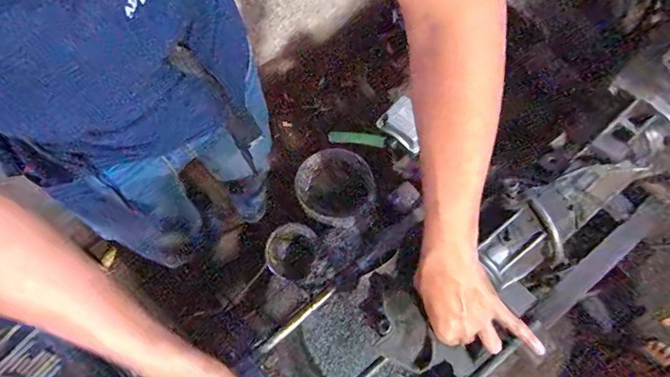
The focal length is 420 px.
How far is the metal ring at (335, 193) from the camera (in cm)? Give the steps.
Endpoints: (294, 186), (376, 186)
Actual span: about 12.7 cm
Apparent span = 376 - 294 = 82 px
Distance = focal length * actual span / apparent span = 420 * 12.7 / 82 = 65.0 cm
